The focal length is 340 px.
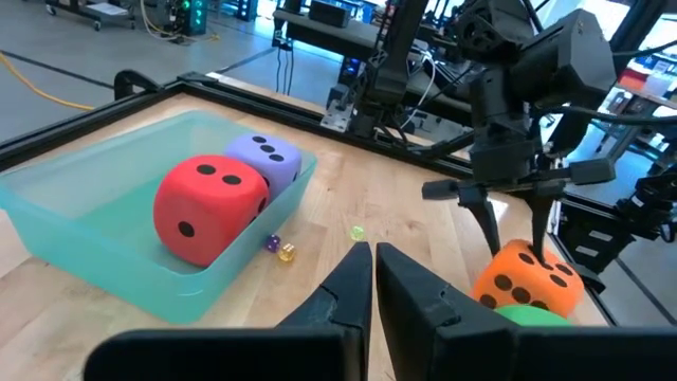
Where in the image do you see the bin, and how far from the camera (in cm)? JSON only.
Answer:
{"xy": [227, 273], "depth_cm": 30.0}

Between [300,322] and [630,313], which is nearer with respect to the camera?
[300,322]

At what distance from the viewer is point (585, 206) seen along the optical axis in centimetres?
68.6

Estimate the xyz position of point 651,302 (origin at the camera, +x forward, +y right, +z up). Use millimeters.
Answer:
(2113, 1927, -669)

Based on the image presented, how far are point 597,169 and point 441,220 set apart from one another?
0.24 meters

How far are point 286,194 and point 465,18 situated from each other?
0.882ft

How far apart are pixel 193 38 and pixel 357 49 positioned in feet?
13.76

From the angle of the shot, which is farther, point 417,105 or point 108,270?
point 417,105

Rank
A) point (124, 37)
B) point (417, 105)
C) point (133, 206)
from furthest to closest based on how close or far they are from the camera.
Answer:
point (124, 37)
point (417, 105)
point (133, 206)

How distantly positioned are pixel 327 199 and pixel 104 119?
1.127ft

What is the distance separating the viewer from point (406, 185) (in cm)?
59.7

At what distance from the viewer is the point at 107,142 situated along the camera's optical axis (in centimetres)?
35.4

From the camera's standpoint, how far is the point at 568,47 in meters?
0.28

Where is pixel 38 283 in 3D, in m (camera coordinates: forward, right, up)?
(0.270, -0.241, -0.070)

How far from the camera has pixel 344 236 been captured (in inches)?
16.83

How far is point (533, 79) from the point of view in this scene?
31.3 cm

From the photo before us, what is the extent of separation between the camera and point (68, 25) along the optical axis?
3.52m

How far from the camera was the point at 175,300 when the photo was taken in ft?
0.84
